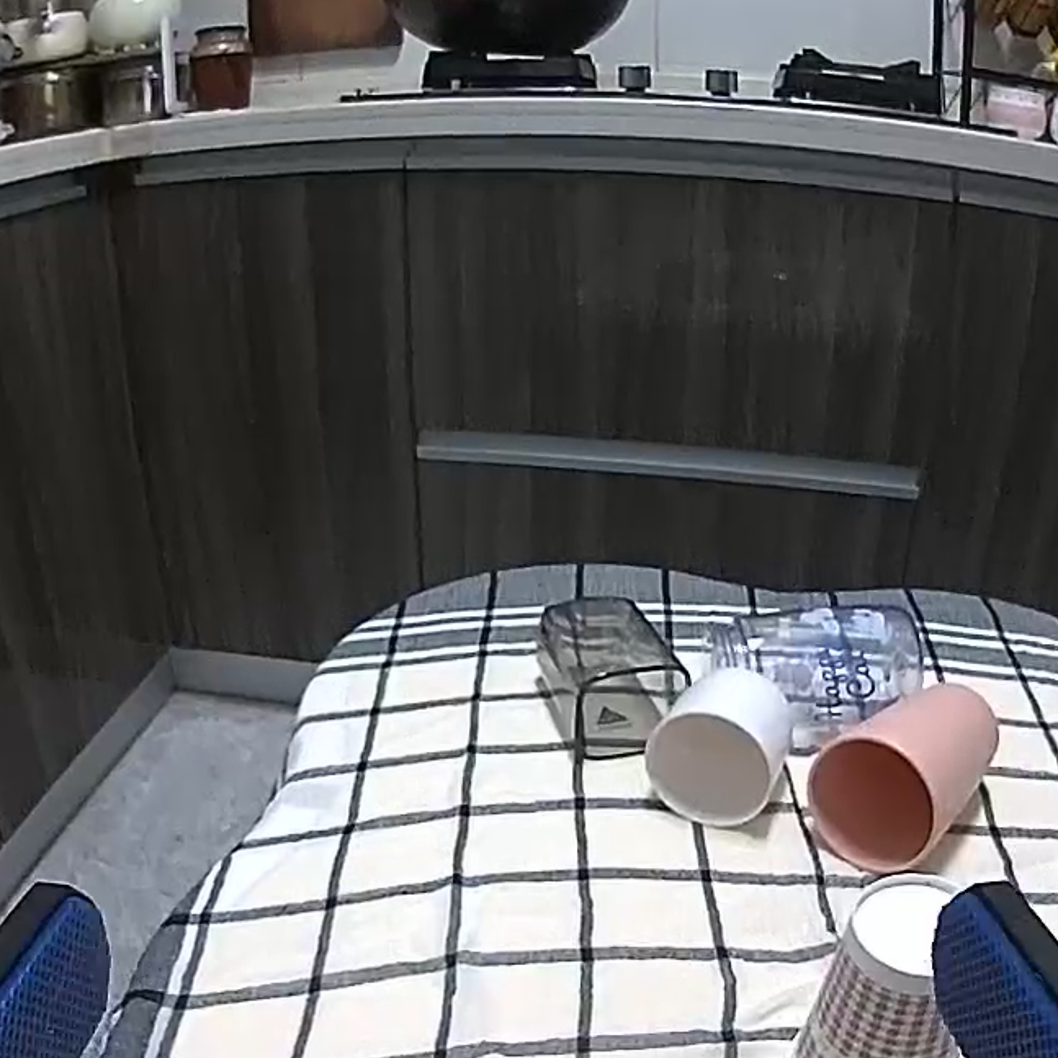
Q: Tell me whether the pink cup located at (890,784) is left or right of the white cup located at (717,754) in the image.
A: right
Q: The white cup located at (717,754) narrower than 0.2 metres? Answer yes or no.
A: Yes
